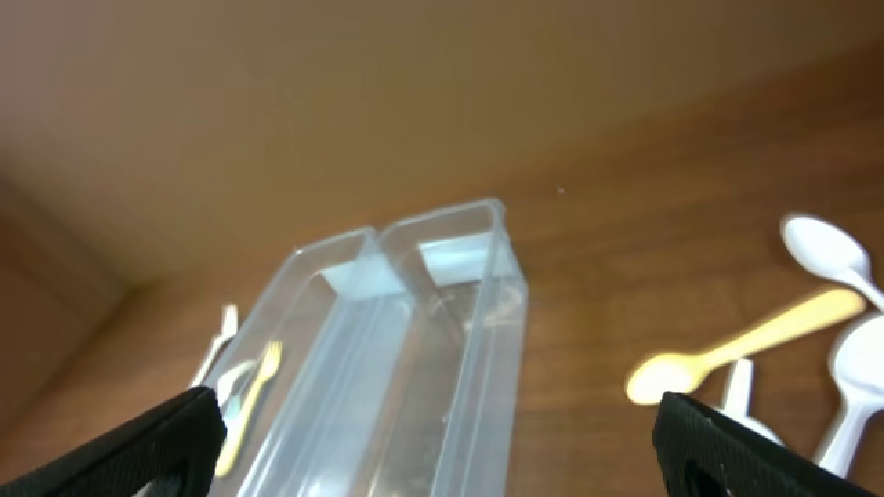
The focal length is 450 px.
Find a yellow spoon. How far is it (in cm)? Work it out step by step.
Location: (670, 372)
Endpoints: (627, 391), (862, 298)
Size in the image = √((862 - 627)² + (391 - 298)²) = 253 px
Actual size ≈ 15.9 cm
Depth = focal length × actual size / size in the image = 450 × 15.9 / 253 = 28.3 cm
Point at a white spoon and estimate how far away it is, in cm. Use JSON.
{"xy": [830, 254], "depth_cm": 31.2}
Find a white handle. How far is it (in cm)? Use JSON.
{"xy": [839, 443], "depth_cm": 23.9}
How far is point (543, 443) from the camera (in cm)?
31.8
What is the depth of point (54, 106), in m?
0.695
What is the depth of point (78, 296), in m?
0.910
